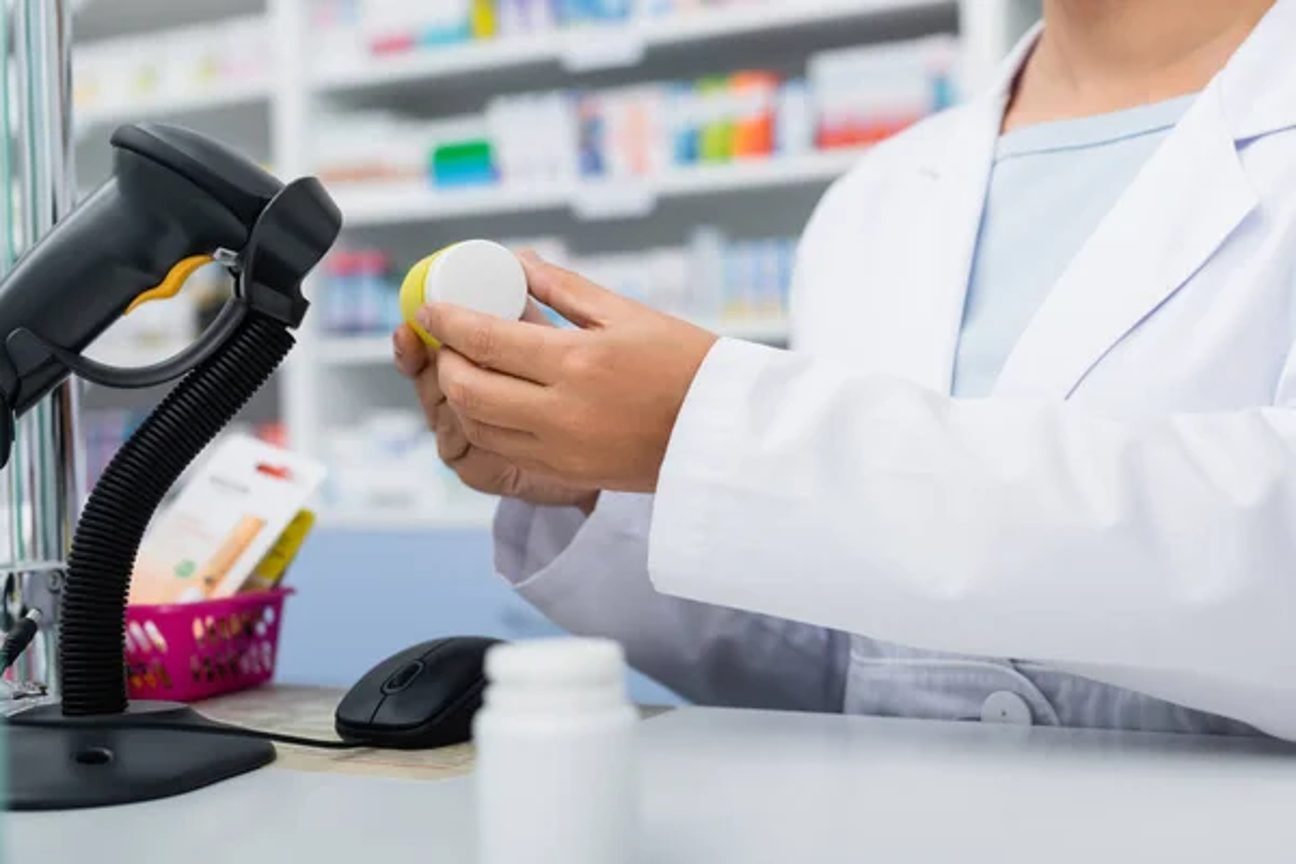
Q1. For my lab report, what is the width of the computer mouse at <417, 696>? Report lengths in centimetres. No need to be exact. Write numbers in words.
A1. five centimetres

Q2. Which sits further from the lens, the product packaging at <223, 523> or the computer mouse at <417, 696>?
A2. the product packaging

